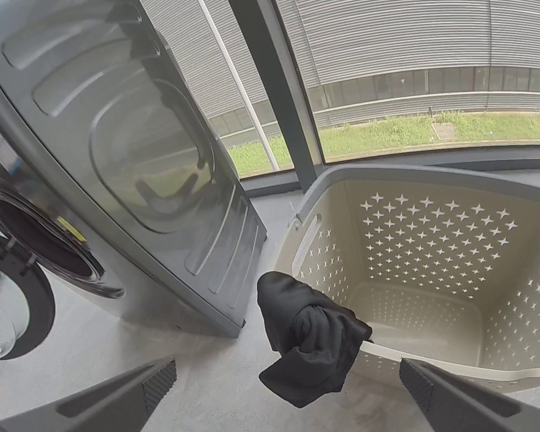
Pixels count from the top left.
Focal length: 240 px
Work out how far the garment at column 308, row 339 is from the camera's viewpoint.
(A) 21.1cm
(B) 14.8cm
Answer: (A) 21.1cm
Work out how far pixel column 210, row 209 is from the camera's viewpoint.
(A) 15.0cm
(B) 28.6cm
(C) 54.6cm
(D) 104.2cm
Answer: (C) 54.6cm
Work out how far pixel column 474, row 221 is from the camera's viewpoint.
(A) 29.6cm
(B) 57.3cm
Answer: (A) 29.6cm
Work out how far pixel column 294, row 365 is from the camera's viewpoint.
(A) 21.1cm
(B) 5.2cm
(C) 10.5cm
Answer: (A) 21.1cm
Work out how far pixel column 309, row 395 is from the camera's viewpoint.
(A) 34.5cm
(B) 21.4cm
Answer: (B) 21.4cm
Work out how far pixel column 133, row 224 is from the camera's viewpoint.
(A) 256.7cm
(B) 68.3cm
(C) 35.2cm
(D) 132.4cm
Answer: (C) 35.2cm
